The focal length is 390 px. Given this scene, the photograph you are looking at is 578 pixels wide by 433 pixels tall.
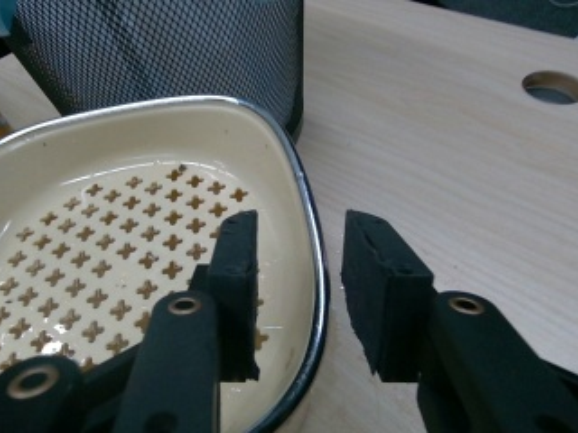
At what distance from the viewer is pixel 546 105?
341 mm

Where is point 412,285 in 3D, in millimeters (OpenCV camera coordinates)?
(23, 13, 76)

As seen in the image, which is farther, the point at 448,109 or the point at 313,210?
the point at 448,109

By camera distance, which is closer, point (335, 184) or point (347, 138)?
point (335, 184)

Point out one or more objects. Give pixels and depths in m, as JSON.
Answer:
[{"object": "strainer", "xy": [65, 262], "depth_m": 0.145}]

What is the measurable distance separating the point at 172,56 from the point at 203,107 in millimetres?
62

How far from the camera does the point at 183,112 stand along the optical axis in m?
0.165

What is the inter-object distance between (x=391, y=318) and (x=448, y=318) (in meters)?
0.012

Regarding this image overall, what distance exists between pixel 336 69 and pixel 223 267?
0.365m

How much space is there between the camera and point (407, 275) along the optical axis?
7.6cm

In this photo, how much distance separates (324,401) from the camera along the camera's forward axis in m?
0.208

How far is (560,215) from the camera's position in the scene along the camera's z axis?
271 mm

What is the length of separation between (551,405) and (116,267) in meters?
0.130

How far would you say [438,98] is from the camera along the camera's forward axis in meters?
0.358

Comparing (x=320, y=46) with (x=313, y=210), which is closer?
(x=313, y=210)

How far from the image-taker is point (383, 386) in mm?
211

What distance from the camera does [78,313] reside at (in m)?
0.124

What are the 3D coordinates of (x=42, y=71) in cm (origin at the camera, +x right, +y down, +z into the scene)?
(-14.0, -8.2, 21.3)
